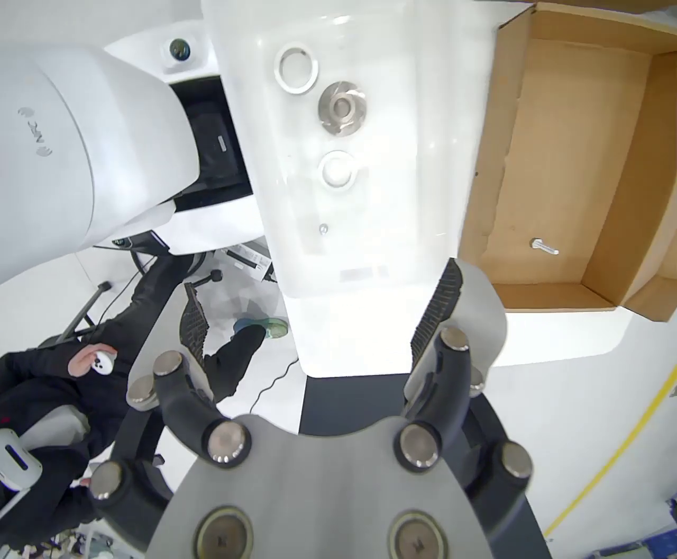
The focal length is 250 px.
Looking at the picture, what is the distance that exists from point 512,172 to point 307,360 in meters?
0.44

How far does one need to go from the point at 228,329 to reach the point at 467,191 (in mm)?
1383

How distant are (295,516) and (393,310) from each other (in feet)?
1.27

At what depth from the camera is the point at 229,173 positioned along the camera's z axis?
27.49 inches

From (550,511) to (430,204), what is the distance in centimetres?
380.7

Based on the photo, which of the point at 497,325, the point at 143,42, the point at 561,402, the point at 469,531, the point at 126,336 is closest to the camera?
the point at 469,531

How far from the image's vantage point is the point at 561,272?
14.05 inches

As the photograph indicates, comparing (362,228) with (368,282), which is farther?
(362,228)

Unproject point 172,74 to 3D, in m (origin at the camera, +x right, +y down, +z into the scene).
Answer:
(-0.383, -0.488, 0.619)

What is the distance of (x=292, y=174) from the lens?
1.080 feet

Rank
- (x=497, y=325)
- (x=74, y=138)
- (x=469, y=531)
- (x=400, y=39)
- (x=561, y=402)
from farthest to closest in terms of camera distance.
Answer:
1. (x=561, y=402)
2. (x=400, y=39)
3. (x=74, y=138)
4. (x=497, y=325)
5. (x=469, y=531)

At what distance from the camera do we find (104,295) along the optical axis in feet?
4.55

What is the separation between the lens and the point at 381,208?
0.34m

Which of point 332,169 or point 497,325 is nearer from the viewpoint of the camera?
point 497,325

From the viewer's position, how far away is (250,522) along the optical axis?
0.04 meters

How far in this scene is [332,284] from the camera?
0.31 meters

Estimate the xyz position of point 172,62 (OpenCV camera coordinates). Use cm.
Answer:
(-38.3, -51.9, 61.5)

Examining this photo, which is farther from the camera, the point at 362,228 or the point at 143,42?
the point at 143,42

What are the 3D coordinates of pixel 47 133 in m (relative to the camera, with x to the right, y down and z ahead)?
(-0.227, -0.110, 0.193)

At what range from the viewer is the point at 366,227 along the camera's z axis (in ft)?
1.16

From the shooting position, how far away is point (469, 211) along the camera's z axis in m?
0.32

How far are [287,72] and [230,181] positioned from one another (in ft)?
1.61

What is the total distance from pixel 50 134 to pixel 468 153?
1.371 ft
